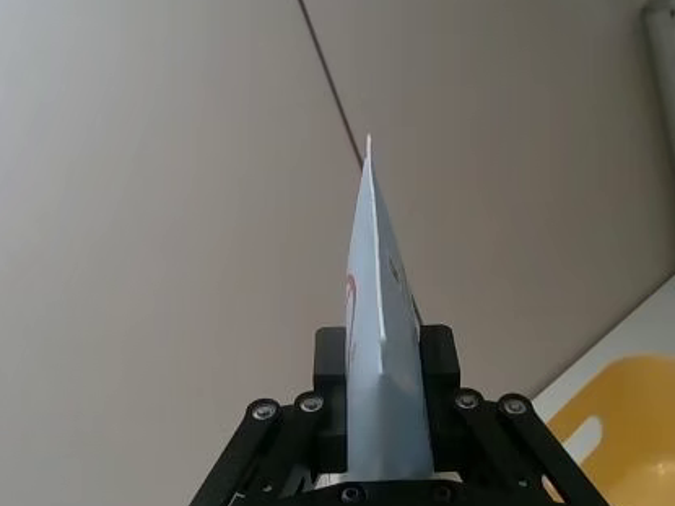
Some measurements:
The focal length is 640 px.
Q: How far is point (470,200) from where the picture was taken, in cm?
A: Maybe 64.2 cm.
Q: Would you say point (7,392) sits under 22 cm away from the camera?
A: no
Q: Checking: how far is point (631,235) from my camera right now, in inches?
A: I'd estimate 31.2 in.
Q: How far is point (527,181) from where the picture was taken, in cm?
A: I'd estimate 67.9 cm.
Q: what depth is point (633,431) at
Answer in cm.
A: Around 55.4 cm.
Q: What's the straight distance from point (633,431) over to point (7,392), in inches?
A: Roughly 19.9 in.
